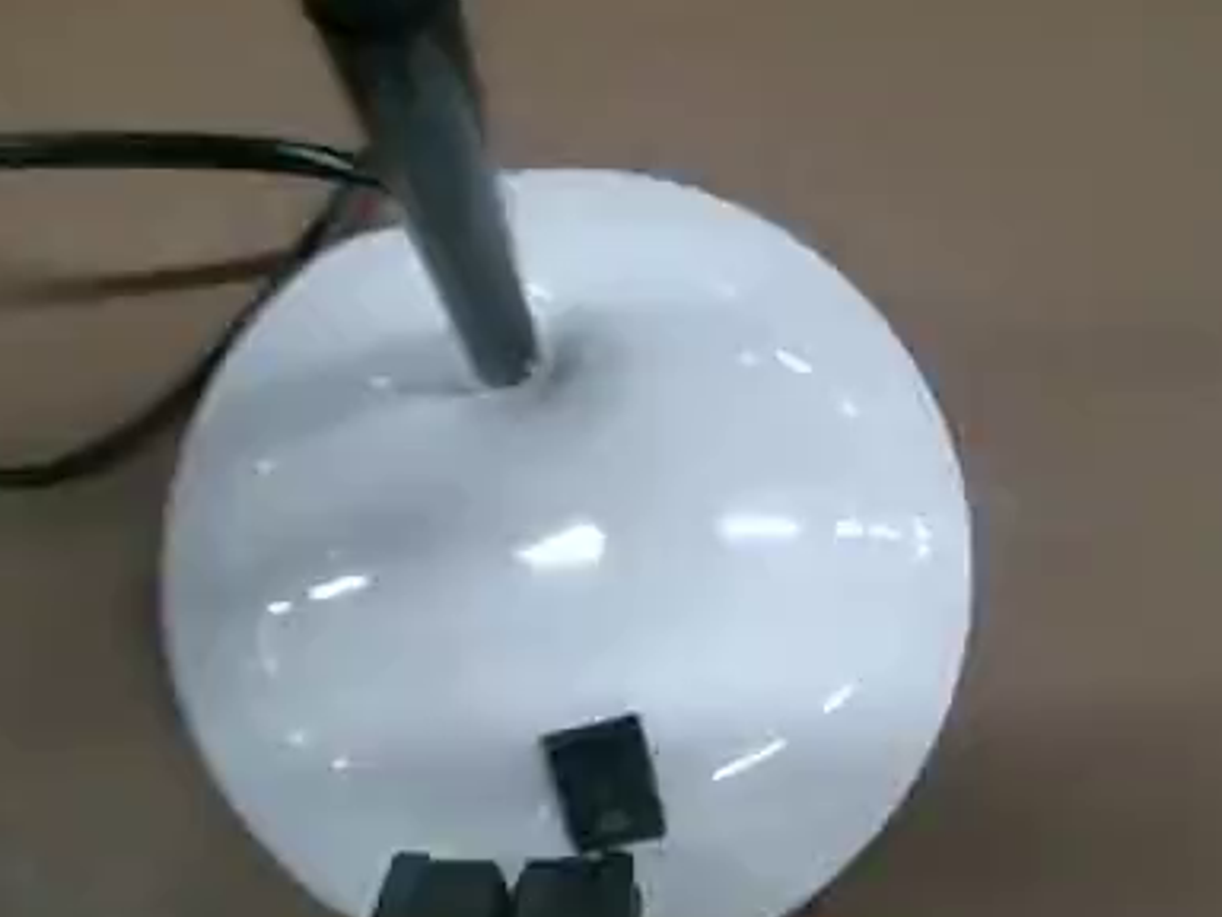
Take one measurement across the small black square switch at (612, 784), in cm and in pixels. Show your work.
Real span ≈ 1.5 cm
Opposite edges: (559, 799), (655, 773)
Span in the image = √((655 - 559)² + (799 - 773)²) = 99 px
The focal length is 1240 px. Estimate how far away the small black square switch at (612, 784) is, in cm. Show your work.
Distance from the camera = focal length · real span / span in the image = 1240 · 1.5 / 99 = 18.8 cm
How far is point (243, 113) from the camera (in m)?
0.232
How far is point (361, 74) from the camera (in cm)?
9.6
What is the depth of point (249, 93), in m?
0.232
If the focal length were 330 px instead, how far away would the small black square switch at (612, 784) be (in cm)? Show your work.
Distance from the camera = focal length · real span / span in the image = 330 · 1.5 / 99 = 5.0 cm
